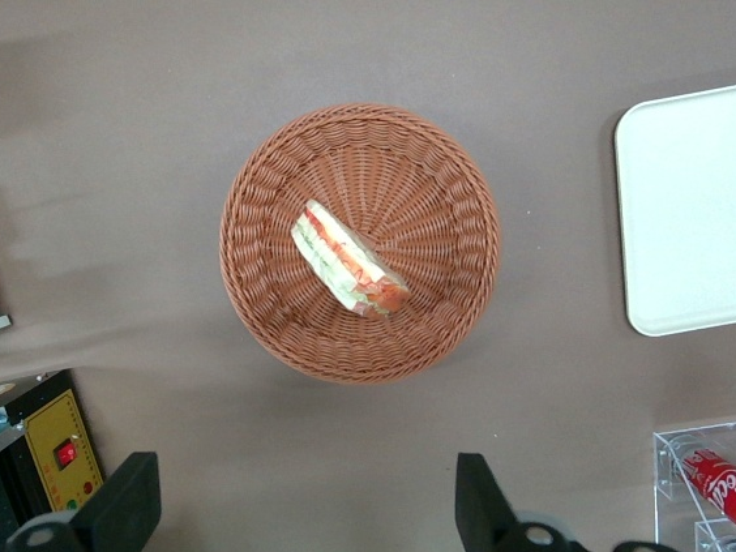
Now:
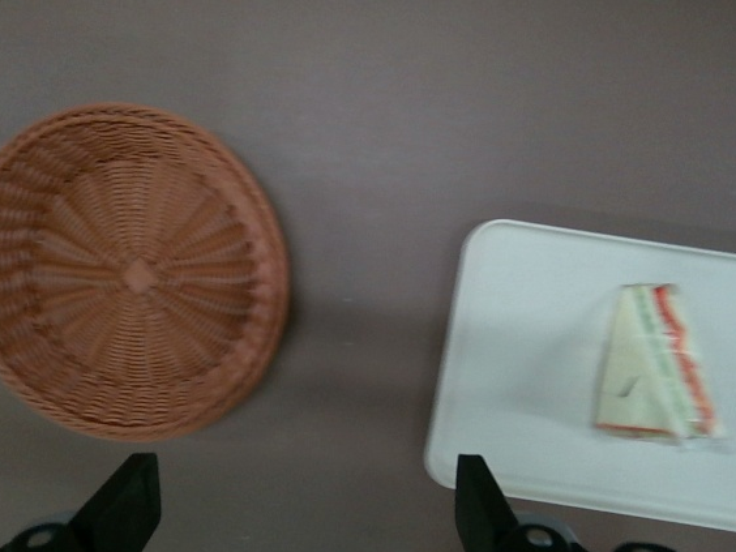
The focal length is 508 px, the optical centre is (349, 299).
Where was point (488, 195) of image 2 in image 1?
[622, 87]
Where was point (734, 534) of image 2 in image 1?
out of view
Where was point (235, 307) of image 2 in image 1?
[446, 246]
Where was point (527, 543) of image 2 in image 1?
on the gripper
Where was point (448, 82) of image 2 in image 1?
[565, 5]
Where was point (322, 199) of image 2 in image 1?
[487, 136]
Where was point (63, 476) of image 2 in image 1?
[334, 434]
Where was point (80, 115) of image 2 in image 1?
[293, 128]
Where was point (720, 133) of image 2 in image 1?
out of view
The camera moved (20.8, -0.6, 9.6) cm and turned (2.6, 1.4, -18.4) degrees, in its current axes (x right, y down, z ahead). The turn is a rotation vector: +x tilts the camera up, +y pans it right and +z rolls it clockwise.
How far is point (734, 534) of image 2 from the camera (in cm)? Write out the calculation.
Same point in image 1: out of view, so can't triangulate
Depth ≈ 50.1 cm
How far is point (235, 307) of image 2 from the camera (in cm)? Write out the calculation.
Same point in image 1: (446, 246)
Lens distortion: small
Corrected for the turn = (446, 246) rotated by (-2.6, -1.4, 18.4) degrees = (441, 300)
Disparity in x = 441 − 235 = 206 px
Pixels from centre = 441 − 349 = 92 px
Depth = (focal length × move right − pixels from centre × move ahead) / disparity = (508 × 20.8 − 92 × 9.6) / 206 = (10566.4 − 883.2) / 206 = 9683.2 / 206 = 47.0 cm
